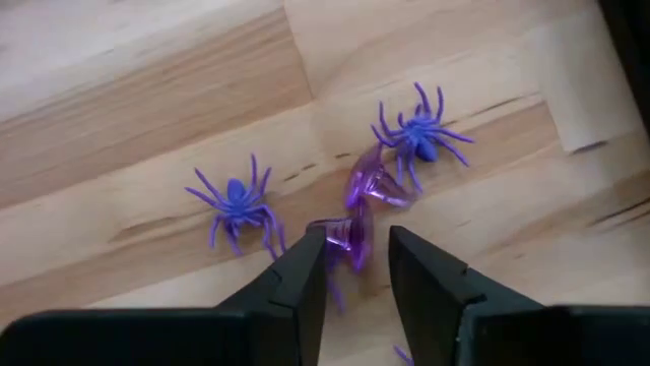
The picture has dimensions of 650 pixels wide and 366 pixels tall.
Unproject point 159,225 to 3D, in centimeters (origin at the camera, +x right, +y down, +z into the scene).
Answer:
(-6.3, 1.6, 12.0)

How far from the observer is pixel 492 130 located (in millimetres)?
111

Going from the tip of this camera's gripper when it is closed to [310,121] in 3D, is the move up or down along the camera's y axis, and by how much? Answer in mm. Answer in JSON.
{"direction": "up", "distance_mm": 40}

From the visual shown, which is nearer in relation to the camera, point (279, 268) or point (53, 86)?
point (279, 268)

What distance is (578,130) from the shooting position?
10.9 cm

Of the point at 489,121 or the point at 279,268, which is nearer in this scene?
the point at 279,268

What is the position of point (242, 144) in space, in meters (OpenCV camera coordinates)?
(-0.032, -0.014, 0.118)

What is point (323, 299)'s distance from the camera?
3.49 inches

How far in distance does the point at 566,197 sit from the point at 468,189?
3.2 centimetres

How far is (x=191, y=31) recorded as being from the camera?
120 mm

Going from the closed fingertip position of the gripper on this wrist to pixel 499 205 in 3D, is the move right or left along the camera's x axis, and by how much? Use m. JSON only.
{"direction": "right", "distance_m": 0.046}

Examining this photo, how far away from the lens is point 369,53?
115 millimetres

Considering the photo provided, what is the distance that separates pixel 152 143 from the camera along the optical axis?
12.0cm

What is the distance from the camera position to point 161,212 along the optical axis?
0.120 m

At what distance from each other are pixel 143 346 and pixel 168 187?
95mm

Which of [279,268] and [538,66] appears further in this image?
[538,66]

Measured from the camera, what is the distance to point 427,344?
0.244 ft

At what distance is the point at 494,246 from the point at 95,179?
14.6cm

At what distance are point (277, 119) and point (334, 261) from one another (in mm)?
54

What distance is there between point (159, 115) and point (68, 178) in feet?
0.142

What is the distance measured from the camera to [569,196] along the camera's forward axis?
0.109 meters

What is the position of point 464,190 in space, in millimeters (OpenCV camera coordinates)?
(45, 3, 111)

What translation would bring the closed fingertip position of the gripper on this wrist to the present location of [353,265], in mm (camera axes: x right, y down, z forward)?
(-3, 10, 3)

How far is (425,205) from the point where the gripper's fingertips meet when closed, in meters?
0.024

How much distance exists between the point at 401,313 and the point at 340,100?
72 mm
